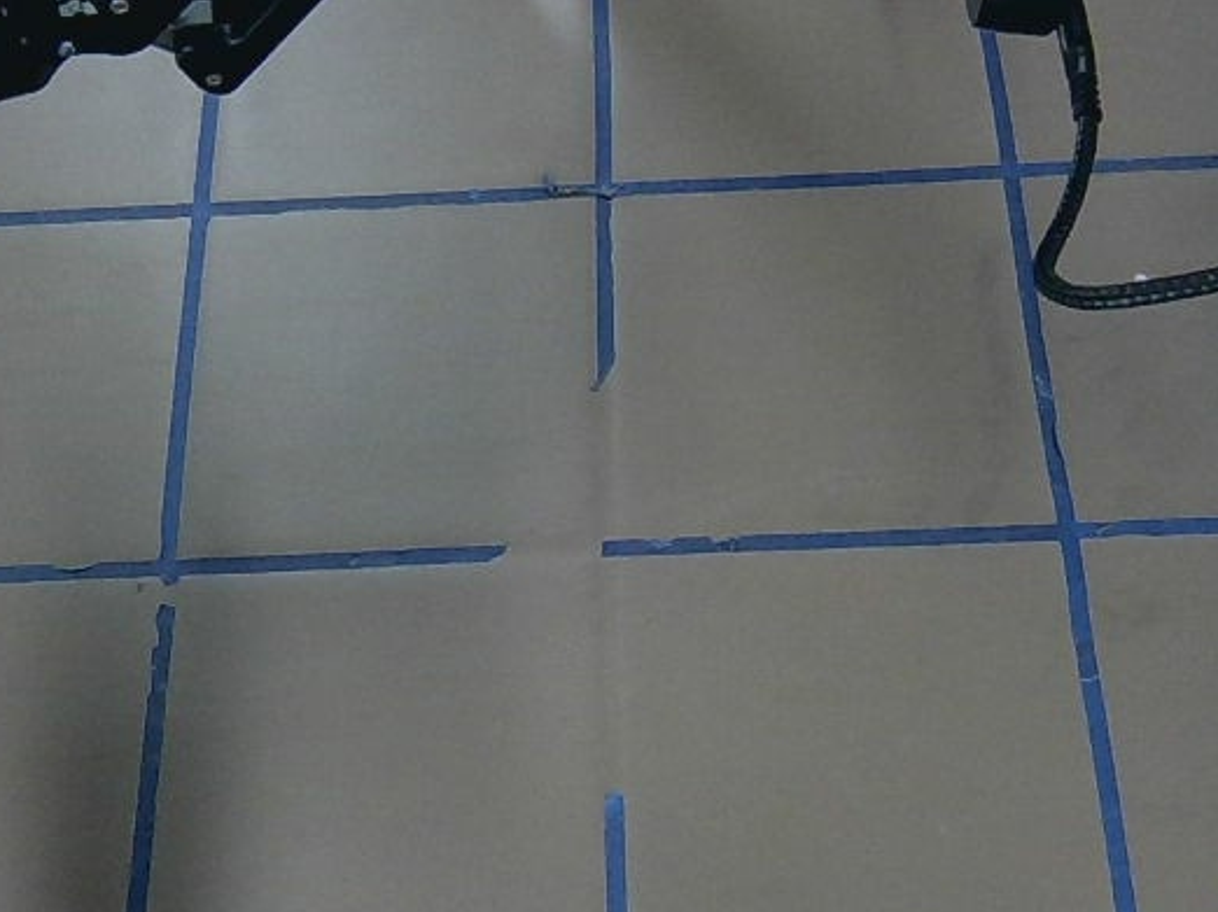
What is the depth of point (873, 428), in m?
0.90
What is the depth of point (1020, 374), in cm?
91.2
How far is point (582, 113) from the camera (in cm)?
100.4
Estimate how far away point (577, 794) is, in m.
0.83
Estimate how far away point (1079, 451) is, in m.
0.90
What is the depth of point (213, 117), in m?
1.02
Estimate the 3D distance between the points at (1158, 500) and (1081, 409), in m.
0.07
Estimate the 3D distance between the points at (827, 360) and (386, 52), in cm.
35.3
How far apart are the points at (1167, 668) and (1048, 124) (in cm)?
35.2
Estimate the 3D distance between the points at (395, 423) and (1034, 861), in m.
0.42
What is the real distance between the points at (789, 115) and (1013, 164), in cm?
13.8
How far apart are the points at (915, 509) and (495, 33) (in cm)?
41.7
